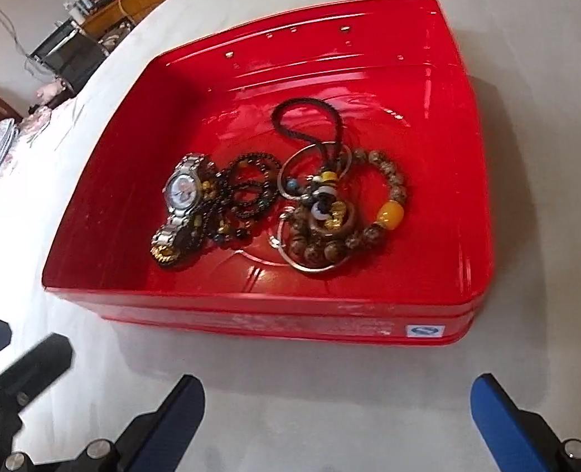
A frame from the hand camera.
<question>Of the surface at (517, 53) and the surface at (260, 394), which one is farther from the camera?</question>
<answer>The surface at (517, 53)</answer>
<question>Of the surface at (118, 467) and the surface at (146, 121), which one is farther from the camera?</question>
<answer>The surface at (146, 121)</answer>
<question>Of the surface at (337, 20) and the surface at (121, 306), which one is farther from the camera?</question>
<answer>The surface at (337, 20)</answer>
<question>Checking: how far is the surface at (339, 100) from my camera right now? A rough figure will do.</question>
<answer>Approximately 25 centimeters</answer>
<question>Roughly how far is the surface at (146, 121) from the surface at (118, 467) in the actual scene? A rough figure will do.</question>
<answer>Approximately 28 centimeters</answer>
